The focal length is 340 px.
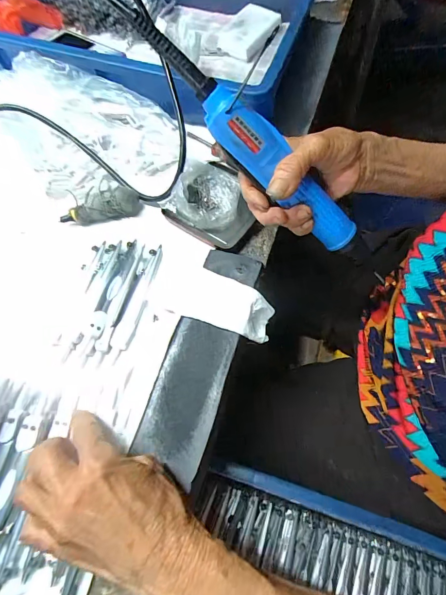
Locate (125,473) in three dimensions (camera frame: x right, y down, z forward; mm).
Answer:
(-56, 106, 224)

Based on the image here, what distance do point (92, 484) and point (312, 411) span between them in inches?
10.55

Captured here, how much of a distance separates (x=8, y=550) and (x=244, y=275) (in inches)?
10.56

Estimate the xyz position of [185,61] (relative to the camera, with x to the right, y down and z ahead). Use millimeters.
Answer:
(-25, -169, 238)

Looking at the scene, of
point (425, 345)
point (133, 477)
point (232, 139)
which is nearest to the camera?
point (133, 477)

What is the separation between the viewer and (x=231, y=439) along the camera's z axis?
40.0 cm

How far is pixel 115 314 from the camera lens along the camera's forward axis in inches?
12.96

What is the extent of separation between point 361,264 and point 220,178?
23.5 centimetres

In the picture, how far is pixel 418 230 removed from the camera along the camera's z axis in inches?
17.59

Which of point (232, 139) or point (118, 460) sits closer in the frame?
point (118, 460)

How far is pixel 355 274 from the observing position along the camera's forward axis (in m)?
0.464

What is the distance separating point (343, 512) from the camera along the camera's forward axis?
0.342 m

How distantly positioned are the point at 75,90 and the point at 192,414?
41.9 cm

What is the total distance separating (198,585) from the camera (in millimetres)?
200

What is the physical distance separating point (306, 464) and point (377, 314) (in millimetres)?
187

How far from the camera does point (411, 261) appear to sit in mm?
309

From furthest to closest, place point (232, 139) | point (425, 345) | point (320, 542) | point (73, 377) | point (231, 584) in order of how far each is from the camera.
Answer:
point (320, 542), point (73, 377), point (425, 345), point (232, 139), point (231, 584)

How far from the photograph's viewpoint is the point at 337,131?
25.9cm

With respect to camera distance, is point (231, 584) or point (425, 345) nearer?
point (231, 584)

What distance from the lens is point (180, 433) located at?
11.14 inches

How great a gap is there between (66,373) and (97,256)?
4.67 inches

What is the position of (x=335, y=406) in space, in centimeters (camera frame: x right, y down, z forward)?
(14.1, 13.2, 40.6)

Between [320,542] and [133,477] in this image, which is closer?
[133,477]
